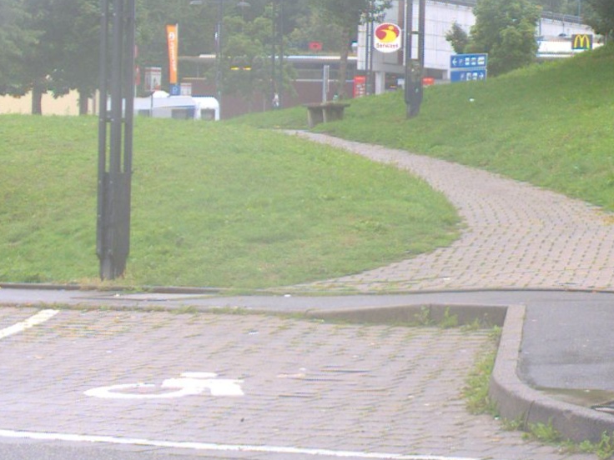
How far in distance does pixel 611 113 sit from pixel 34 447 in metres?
26.1

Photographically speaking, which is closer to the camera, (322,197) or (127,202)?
(127,202)

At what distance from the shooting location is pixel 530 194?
3023 cm

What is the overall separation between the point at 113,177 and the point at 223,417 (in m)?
13.7

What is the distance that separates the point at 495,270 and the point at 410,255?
130 centimetres

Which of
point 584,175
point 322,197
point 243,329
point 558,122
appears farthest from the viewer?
point 558,122

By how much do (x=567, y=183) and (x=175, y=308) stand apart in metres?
12.5

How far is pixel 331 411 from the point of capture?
48.8 feet

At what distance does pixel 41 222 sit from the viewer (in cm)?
2695

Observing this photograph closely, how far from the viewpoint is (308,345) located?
18.3m

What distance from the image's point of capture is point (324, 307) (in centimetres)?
2000

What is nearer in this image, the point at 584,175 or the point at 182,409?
the point at 182,409

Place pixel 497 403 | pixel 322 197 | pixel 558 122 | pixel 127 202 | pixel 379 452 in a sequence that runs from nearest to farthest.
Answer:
pixel 379 452, pixel 497 403, pixel 127 202, pixel 322 197, pixel 558 122

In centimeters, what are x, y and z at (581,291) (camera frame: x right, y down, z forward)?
(198, 44, 2058)

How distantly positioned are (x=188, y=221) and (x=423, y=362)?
9.01 m

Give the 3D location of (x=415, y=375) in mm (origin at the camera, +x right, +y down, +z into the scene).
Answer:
(608, 810, 16073)

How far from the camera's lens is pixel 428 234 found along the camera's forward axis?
2494 centimetres

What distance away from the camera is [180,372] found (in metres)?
16.8

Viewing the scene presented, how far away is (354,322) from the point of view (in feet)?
64.1

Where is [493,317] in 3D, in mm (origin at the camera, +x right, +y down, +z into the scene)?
(1240, 583, 19001)

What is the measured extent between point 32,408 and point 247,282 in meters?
7.69

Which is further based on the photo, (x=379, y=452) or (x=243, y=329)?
(x=243, y=329)

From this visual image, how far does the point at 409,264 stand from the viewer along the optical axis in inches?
927
